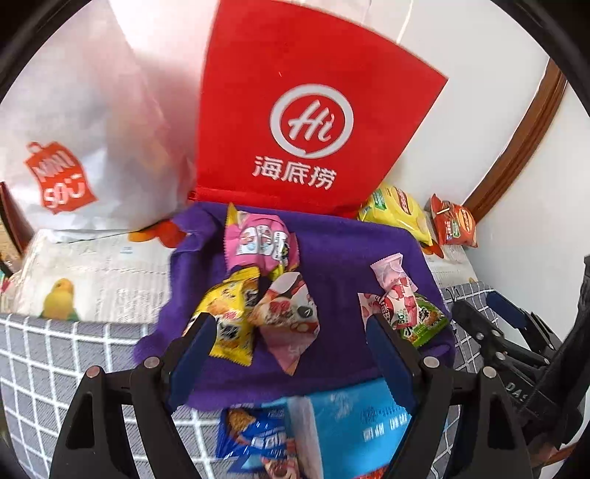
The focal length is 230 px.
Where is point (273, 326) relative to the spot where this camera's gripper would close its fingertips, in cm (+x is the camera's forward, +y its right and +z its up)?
(4.1, -1.4, -2.0)

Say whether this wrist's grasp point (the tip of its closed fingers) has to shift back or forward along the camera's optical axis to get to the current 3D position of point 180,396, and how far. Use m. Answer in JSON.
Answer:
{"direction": "back", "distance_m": 0.068}

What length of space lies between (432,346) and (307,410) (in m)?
0.19

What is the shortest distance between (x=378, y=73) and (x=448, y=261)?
0.41m

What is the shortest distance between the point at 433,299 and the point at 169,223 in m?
0.38

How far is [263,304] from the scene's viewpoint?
17.0 cm

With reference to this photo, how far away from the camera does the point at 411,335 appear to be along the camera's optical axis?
0.24m

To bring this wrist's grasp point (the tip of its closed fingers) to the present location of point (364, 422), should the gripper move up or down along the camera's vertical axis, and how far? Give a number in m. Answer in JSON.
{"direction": "down", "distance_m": 0.098}

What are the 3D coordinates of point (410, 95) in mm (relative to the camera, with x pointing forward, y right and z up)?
(162, 120, 162)

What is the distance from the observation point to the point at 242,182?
0.819 feet

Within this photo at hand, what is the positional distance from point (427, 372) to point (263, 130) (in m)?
0.23

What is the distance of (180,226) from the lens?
22.2 cm

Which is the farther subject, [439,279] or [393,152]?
[439,279]

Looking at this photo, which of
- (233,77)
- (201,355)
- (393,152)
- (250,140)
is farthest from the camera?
(393,152)

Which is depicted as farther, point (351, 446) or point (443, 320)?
point (443, 320)

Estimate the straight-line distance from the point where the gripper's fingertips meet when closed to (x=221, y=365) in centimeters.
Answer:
9.3

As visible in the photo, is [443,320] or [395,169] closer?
[443,320]

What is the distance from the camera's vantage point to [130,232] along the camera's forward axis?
23.6 cm

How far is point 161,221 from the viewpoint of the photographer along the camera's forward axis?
0.26 m

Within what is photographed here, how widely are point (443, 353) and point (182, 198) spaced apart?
0.40 metres

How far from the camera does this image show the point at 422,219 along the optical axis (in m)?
0.39

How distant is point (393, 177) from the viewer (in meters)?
0.42

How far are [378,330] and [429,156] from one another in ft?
1.48

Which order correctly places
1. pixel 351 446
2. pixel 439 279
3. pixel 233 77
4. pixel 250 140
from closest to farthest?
1. pixel 351 446
2. pixel 233 77
3. pixel 250 140
4. pixel 439 279

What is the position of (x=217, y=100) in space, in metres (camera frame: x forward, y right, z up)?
(0.162, -0.067, 0.142)

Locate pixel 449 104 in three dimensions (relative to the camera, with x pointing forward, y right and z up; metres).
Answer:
(0.275, 0.298, 0.287)

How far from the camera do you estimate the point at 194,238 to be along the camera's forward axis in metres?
0.21
